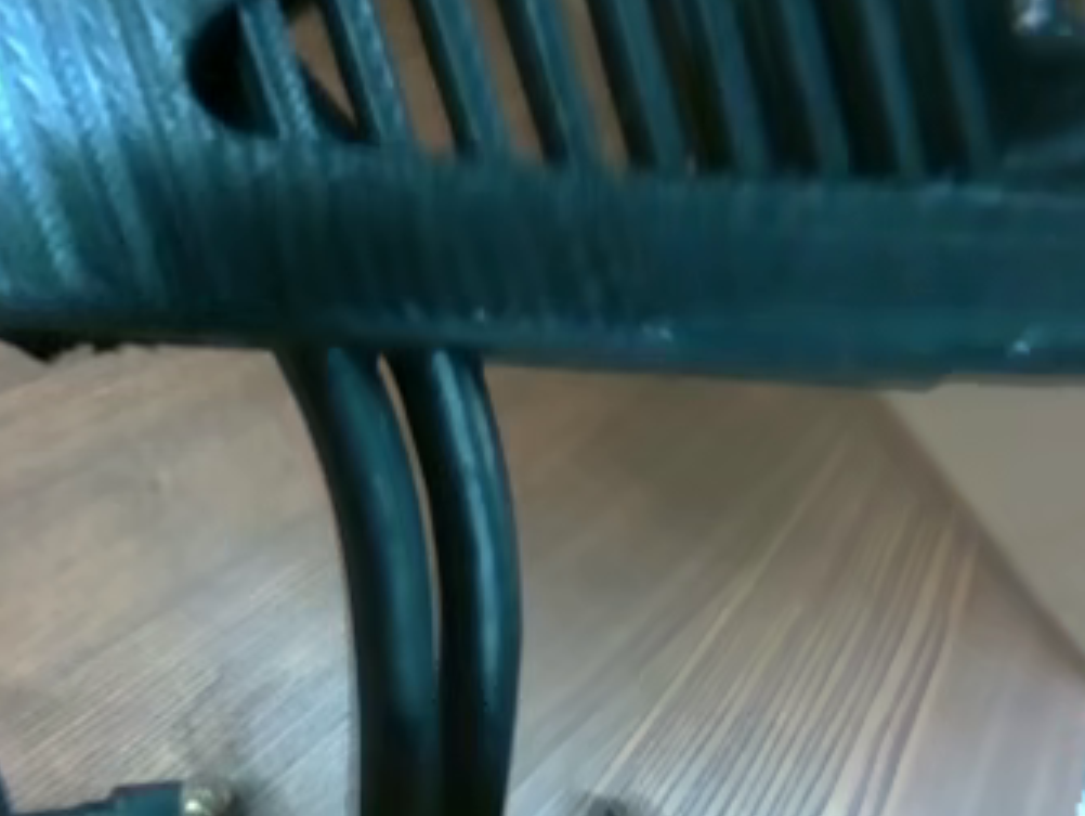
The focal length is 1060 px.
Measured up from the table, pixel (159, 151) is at 30.5 centimetres.
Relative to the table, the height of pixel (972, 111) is 32.8 centimetres.
